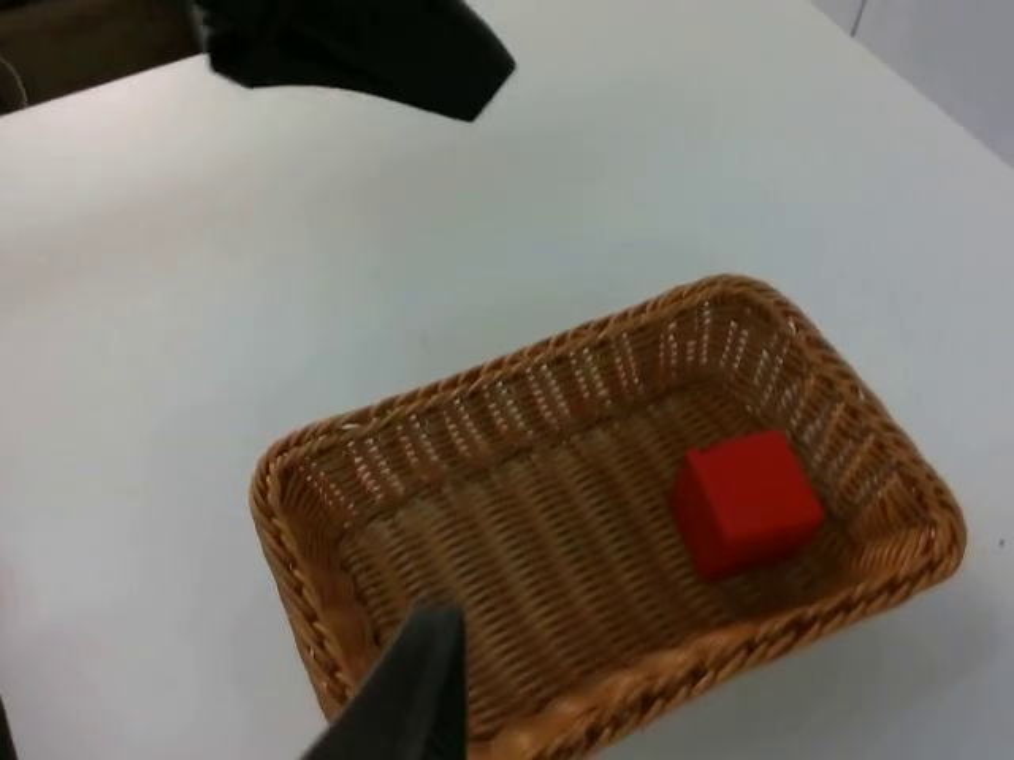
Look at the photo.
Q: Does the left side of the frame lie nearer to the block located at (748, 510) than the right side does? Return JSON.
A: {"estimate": "no"}
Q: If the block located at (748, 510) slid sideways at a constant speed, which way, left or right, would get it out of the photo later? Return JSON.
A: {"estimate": "left"}
